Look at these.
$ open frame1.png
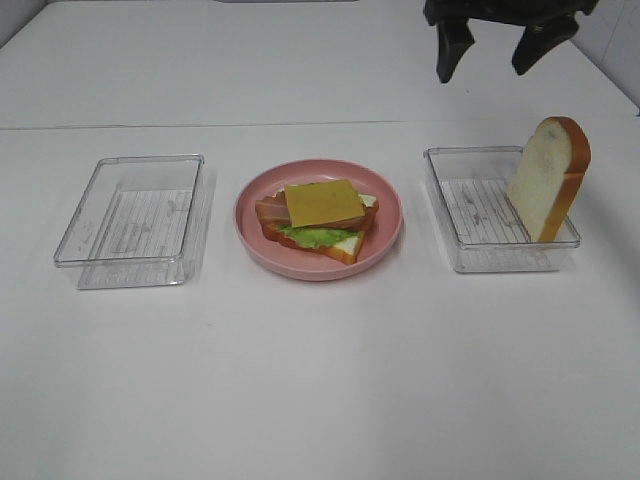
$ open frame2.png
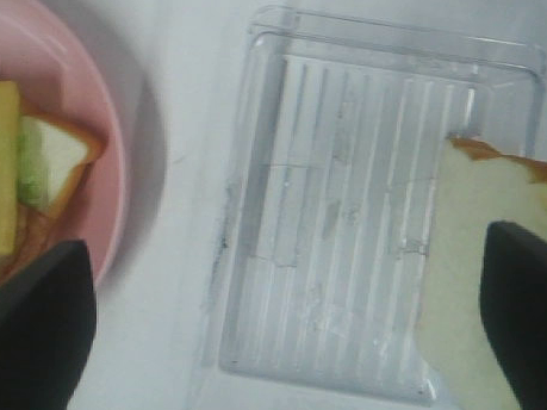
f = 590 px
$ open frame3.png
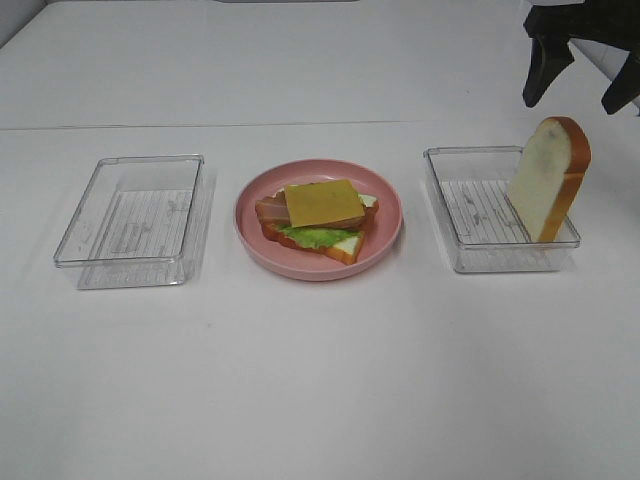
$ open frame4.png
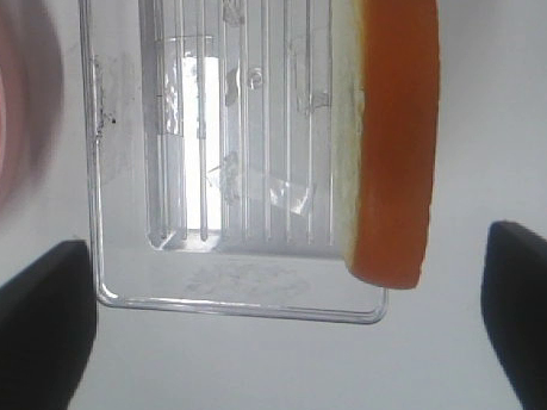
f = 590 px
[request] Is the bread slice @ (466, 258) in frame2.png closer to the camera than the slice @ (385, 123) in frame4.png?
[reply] No
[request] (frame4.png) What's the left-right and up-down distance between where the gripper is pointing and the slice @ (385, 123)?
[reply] 2.9 cm to the right, then 1.5 cm up
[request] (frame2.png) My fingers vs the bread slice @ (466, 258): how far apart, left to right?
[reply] 8.4 cm to the right
